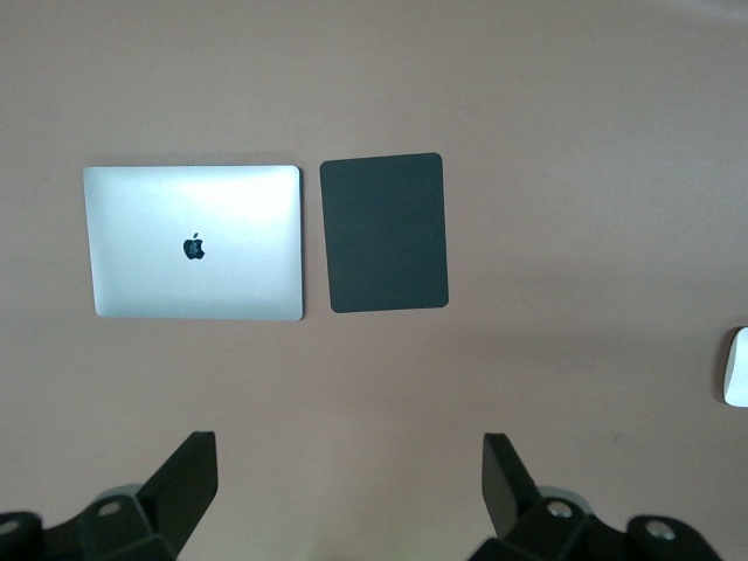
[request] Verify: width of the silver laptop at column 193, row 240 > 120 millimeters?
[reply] yes
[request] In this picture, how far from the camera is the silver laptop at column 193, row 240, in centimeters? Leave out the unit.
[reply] 62.6
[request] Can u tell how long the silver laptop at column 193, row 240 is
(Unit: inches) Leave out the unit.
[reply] 12.0
